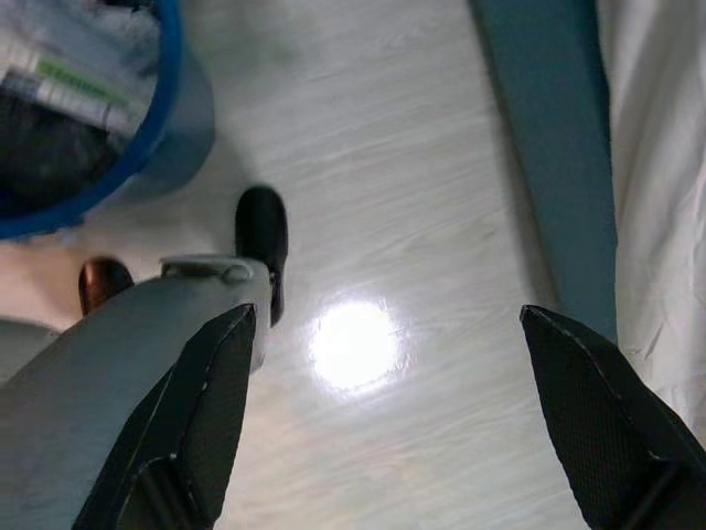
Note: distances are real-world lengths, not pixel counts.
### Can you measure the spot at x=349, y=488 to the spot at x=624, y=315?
roughly 19.3 inches

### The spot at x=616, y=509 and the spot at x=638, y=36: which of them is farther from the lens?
I think the spot at x=638, y=36.

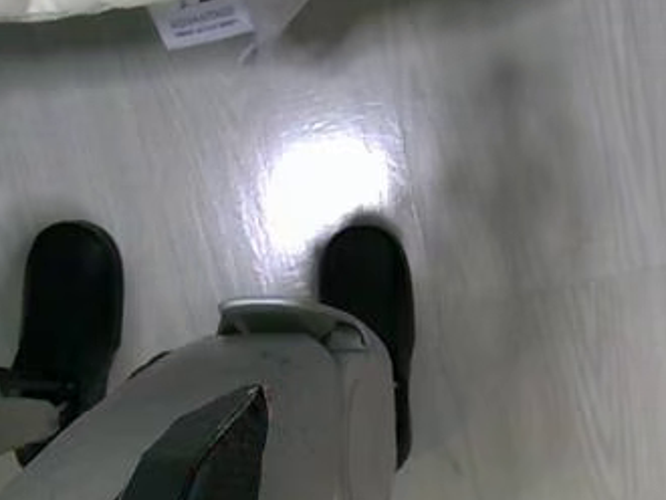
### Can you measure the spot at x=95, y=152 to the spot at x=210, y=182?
roughly 3.4 inches

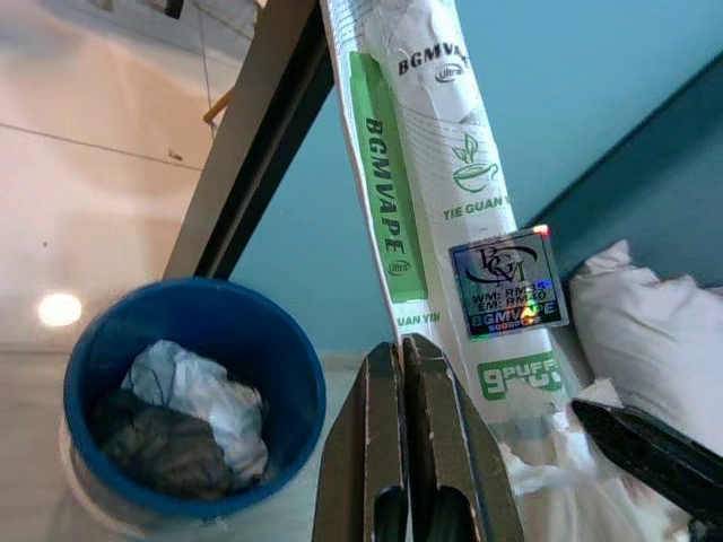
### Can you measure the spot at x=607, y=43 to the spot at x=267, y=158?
roughly 16.0 inches

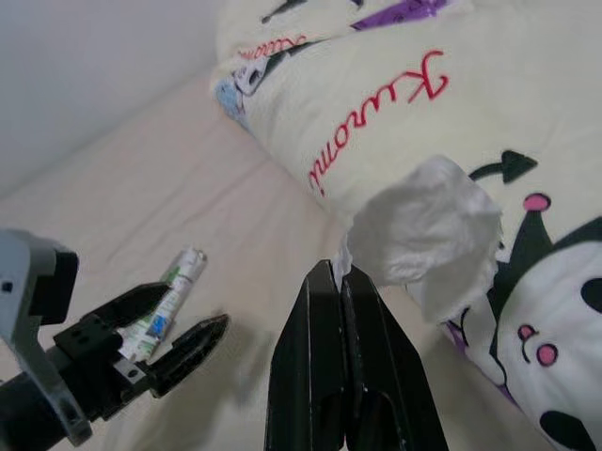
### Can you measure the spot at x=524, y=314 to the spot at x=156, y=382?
roughly 9.8 inches

